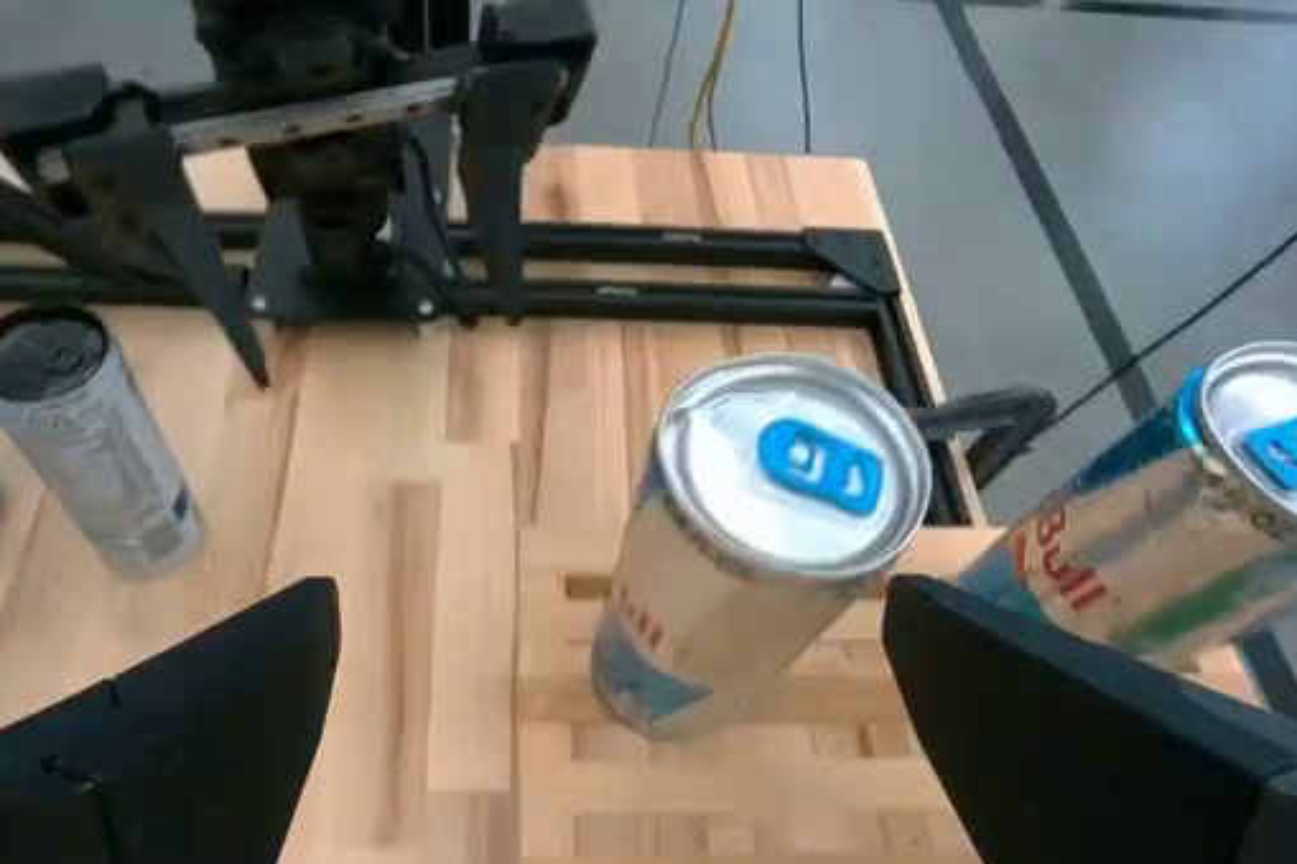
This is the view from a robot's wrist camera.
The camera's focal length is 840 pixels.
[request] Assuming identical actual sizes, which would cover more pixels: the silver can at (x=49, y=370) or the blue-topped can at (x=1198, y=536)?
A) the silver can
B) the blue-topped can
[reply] B)
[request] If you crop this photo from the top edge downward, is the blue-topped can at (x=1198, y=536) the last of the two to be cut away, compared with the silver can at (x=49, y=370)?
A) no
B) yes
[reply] B)
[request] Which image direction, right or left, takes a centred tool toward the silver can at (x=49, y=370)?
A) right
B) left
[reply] B)
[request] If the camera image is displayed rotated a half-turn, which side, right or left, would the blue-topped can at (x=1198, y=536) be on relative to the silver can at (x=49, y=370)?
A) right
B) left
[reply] B)
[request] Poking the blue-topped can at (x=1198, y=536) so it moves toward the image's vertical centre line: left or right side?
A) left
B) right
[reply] B)
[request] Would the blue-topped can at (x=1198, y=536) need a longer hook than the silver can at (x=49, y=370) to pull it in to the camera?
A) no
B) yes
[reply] A)
